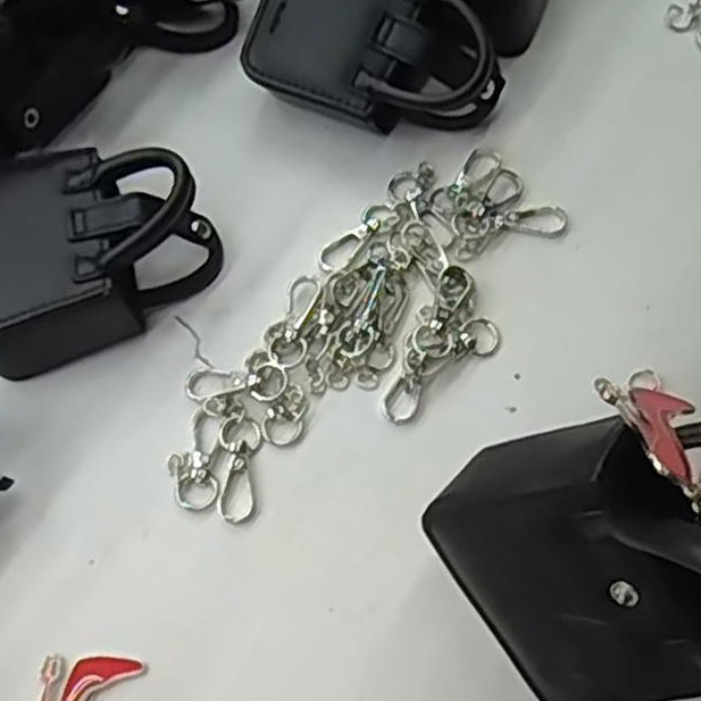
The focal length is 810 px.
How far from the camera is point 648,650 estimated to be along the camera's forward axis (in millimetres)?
195

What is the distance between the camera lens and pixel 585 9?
383 mm

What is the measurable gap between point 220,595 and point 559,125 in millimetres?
238

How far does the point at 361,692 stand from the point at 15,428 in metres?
0.164

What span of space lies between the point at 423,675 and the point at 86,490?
139 mm

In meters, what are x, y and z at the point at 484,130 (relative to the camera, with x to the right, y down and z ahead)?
(0.057, -0.093, 0.359)

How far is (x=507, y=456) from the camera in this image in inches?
8.98

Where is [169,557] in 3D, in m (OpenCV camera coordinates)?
(-0.064, 0.074, 0.284)

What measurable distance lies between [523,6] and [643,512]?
24.8 centimetres

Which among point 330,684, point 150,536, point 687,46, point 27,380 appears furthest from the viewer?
point 687,46

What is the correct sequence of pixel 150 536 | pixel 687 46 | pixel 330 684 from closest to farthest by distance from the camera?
pixel 330 684, pixel 150 536, pixel 687 46

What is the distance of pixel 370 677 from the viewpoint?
26.2 centimetres

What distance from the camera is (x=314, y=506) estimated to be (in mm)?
290

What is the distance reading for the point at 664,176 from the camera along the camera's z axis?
13.52 inches

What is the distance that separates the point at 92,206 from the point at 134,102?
0.294 ft

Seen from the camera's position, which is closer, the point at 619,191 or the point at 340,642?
the point at 340,642

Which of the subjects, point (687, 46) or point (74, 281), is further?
point (687, 46)

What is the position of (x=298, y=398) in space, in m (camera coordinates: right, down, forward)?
(-0.020, 0.018, 0.307)

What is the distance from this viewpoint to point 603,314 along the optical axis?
31.7 centimetres

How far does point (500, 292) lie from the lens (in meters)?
0.322

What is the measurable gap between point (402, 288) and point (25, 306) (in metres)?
0.139

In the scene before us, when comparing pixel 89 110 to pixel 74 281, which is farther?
pixel 89 110

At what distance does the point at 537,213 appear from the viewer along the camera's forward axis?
0.337 m
